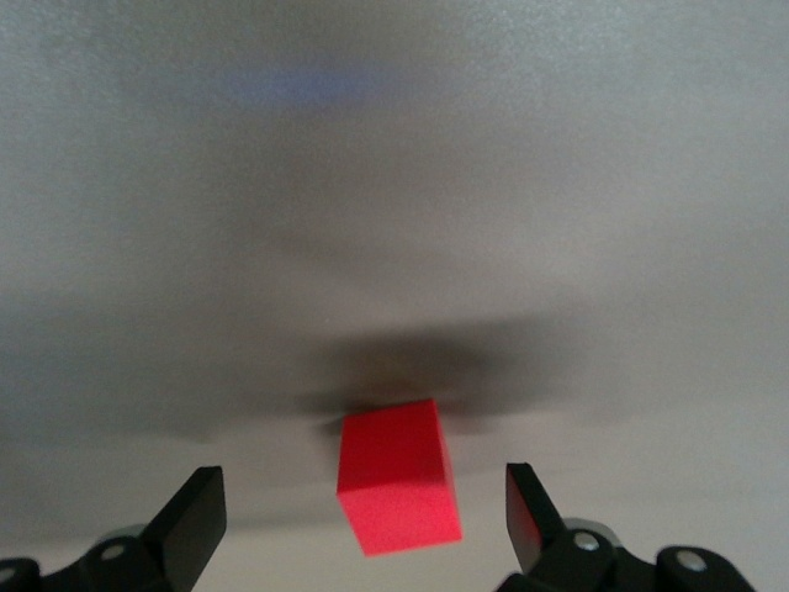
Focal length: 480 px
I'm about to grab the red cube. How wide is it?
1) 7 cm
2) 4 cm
2
